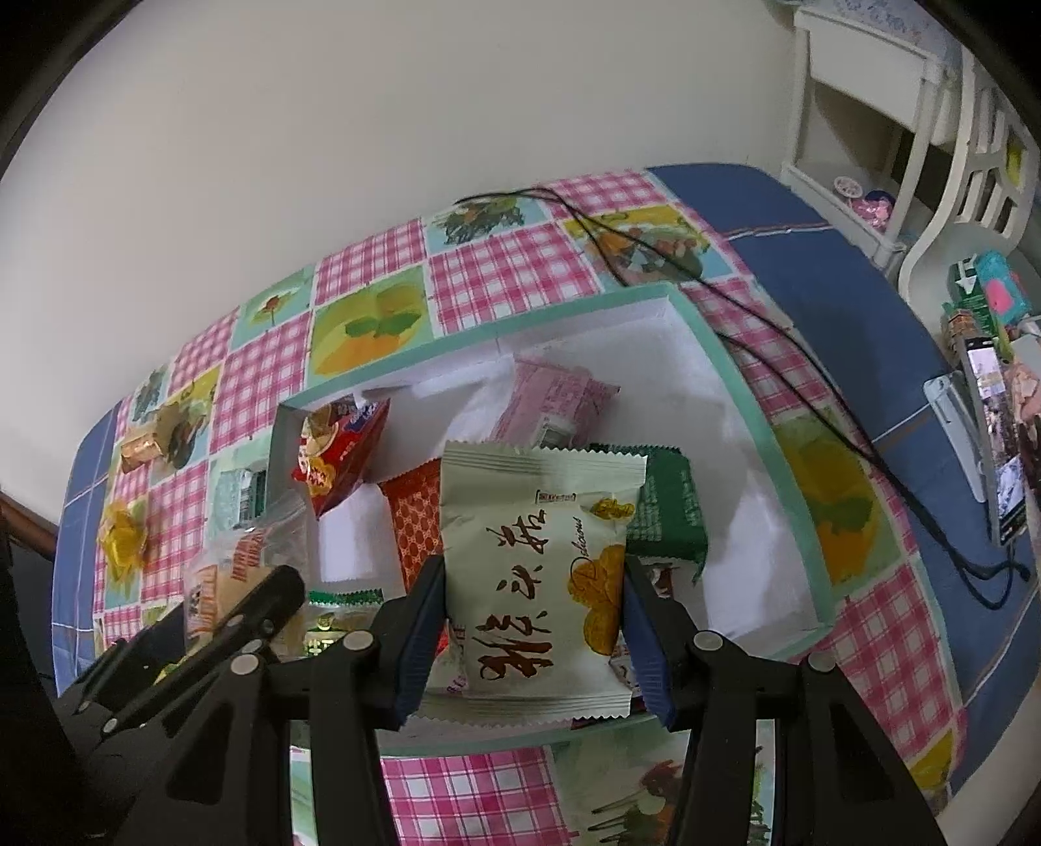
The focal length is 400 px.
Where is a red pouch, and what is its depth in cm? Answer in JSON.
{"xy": [341, 433], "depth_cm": 19.6}
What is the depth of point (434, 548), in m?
0.201
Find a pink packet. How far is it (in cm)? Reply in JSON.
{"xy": [554, 407], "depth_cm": 19.7}
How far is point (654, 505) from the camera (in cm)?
15.9
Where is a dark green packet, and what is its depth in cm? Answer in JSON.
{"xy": [667, 530], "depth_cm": 14.7}
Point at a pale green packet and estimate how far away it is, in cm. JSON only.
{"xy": [533, 524], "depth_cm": 11.2}
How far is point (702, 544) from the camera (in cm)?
14.4
